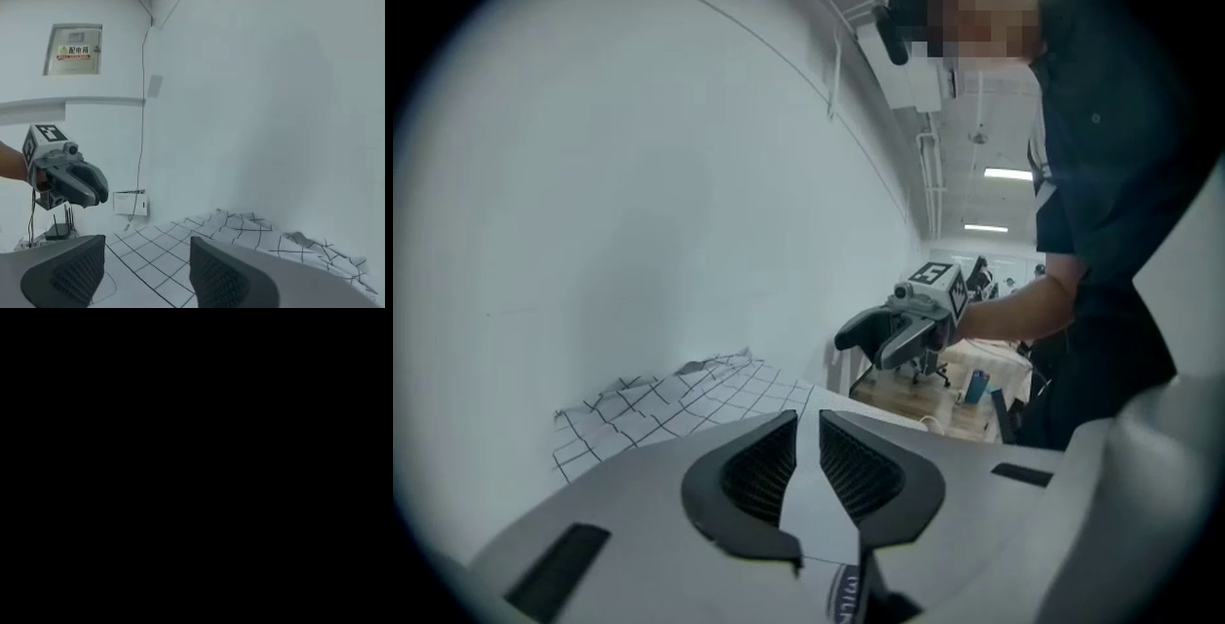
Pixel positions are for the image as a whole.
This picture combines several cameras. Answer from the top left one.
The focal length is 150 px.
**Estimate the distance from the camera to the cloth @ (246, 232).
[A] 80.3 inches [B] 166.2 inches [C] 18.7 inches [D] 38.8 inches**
[C] 18.7 inches

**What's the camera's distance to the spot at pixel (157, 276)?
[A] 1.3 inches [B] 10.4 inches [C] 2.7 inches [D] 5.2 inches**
[B] 10.4 inches

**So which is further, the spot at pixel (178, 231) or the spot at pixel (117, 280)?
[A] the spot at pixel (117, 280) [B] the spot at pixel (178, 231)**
[B] the spot at pixel (178, 231)

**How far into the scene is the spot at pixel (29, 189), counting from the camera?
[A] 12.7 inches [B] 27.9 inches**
[B] 27.9 inches

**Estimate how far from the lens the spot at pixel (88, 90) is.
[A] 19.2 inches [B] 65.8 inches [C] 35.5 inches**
[C] 35.5 inches

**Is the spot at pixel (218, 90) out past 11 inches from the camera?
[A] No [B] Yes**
[B] Yes

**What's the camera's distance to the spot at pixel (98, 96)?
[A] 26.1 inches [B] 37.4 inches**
[B] 37.4 inches

